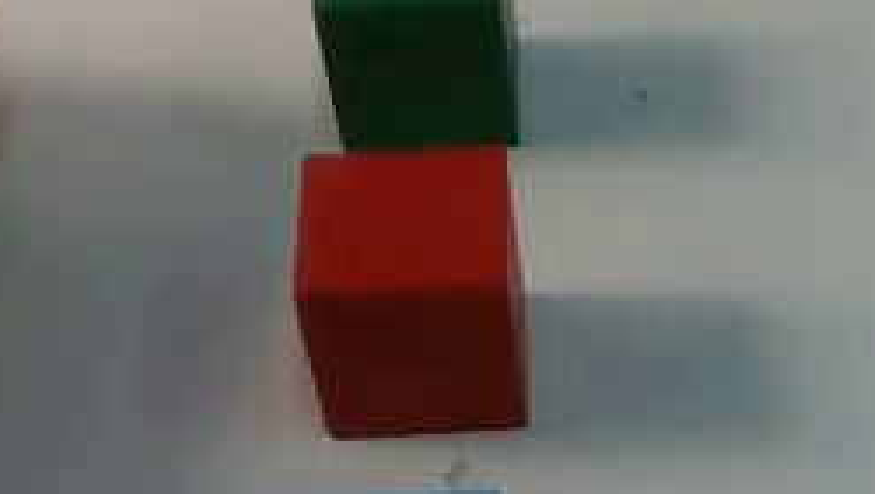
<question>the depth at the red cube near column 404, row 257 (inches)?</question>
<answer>19.6in.</answer>
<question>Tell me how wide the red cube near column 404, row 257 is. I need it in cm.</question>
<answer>5.1cm.</answer>
